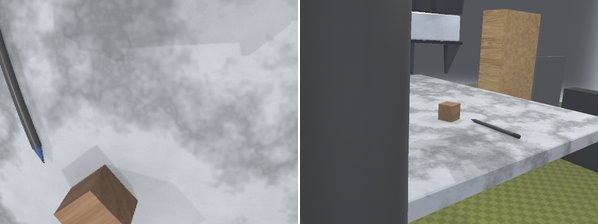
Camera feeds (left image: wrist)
- How far is the pen at (x=8, y=68) from where the picture was taken? Use a full sentence.
- Along the camera's viewing axis, the pen at (x=8, y=68) is 22.3 cm out.
- How far is the cube at (x=97, y=207) from where the picture was taken? Use a full sentence.
- Along the camera's viewing axis, the cube at (x=97, y=207) is 21.1 cm out.
- How far is pixel (x=199, y=33) from where the picture was taken? Use a full sentence.
- Along the camera's viewing axis, pixel (x=199, y=33) is 20.3 cm out.
- How far is pixel (x=104, y=76) from where the picture was taken? Use a full sentence.
- Along the camera's viewing axis, pixel (x=104, y=76) is 22.1 cm out.
- How far is pixel (x=240, y=147) from where the picture was taken? Use a full sentence.
- Along the camera's viewing axis, pixel (x=240, y=147) is 22.2 cm out.
- How far is pixel (x=162, y=202) from where the picture was taken? Use a full sentence.
- Along the camera's viewing axis, pixel (x=162, y=202) is 24.4 cm out.
- Length of the straight line joining the cube at (x=97, y=207) and the pen at (x=8, y=68)? Use a full sentence.
- A string stretched from the cube at (x=97, y=207) to the pen at (x=8, y=68) would measure 10.7 cm.
